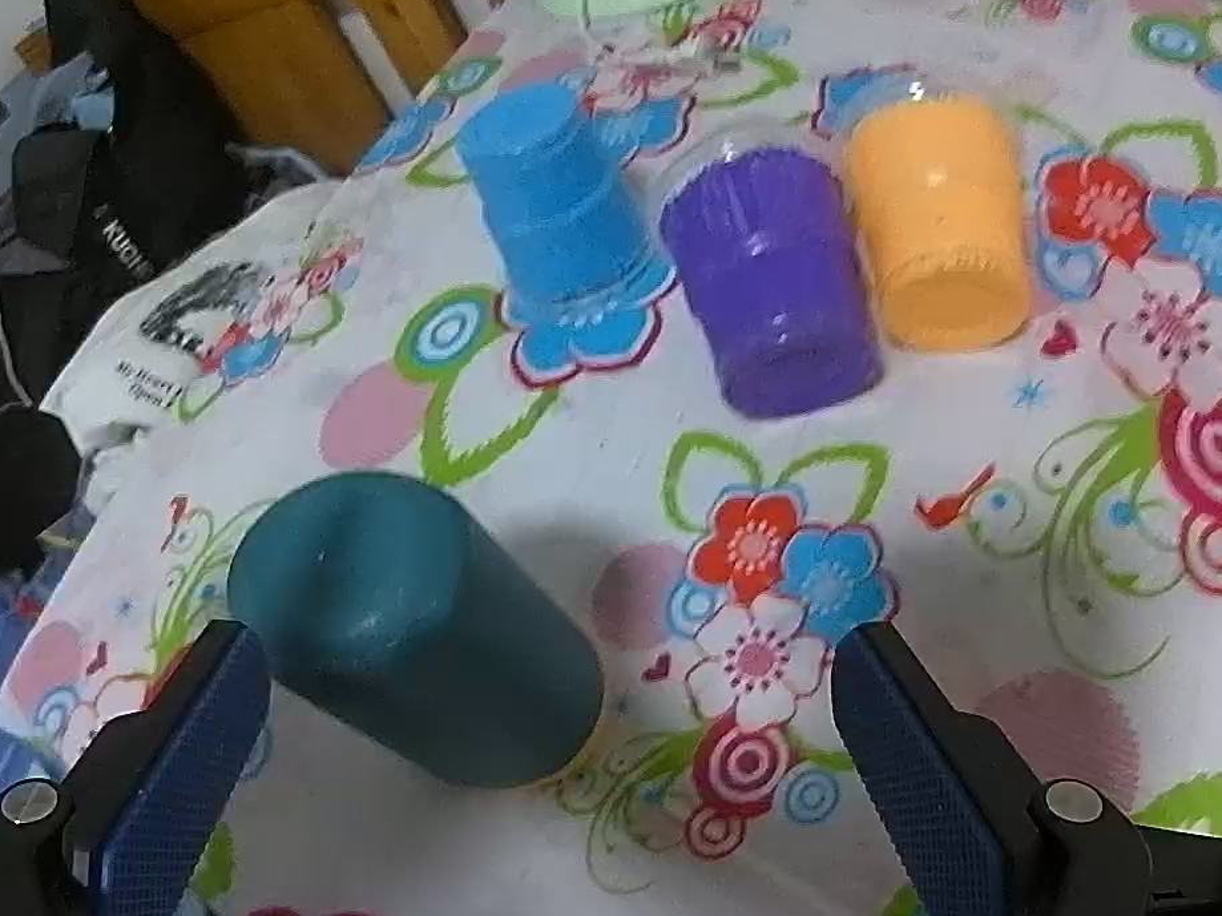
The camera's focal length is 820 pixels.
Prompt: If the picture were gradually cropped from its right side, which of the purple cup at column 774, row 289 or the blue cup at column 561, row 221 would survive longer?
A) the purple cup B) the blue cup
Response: B

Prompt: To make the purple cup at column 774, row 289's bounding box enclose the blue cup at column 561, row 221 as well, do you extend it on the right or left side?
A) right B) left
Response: B

